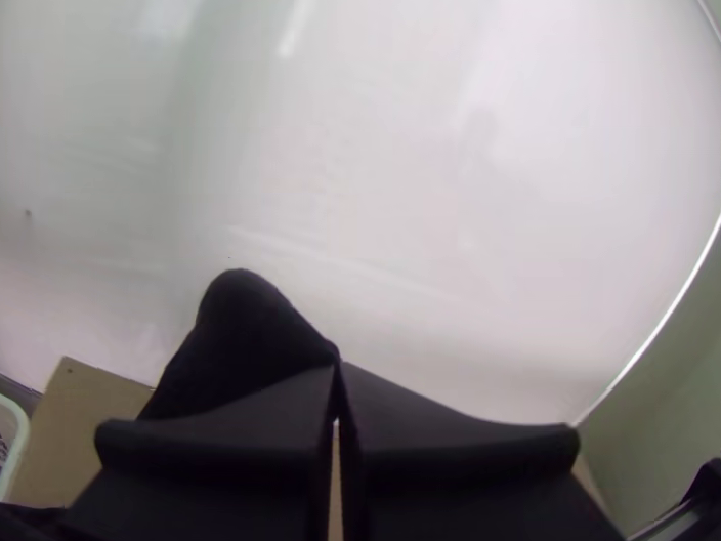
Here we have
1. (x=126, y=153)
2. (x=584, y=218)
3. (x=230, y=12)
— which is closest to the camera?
(x=230, y=12)

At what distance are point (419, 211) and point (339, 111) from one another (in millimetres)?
193

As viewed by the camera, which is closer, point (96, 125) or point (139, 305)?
point (96, 125)

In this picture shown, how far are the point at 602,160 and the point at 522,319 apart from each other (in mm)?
367

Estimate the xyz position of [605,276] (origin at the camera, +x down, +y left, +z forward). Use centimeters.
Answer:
(0.9, -57.2, 67.8)

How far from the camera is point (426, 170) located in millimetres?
497

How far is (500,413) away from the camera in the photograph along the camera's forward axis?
2.886 feet

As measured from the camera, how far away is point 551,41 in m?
0.407

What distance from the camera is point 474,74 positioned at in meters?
0.429

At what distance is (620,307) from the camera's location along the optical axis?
75.2 centimetres

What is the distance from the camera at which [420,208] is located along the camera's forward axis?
52.7cm

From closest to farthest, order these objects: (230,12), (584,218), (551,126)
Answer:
(230,12)
(551,126)
(584,218)

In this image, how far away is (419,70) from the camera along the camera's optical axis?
1.371 ft

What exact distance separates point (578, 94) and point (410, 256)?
413mm

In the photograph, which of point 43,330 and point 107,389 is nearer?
point 107,389

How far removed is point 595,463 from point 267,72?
1.999 metres

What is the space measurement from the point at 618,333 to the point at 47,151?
1355 mm

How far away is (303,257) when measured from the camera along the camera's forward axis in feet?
1.768

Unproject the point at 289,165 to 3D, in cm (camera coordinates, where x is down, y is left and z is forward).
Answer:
(-14.4, 9.6, 46.2)

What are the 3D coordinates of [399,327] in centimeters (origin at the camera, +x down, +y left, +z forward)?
(10.4, -7.3, 64.5)

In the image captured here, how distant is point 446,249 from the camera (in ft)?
1.878

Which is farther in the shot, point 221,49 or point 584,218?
point 584,218

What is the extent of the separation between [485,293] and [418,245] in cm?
18.3
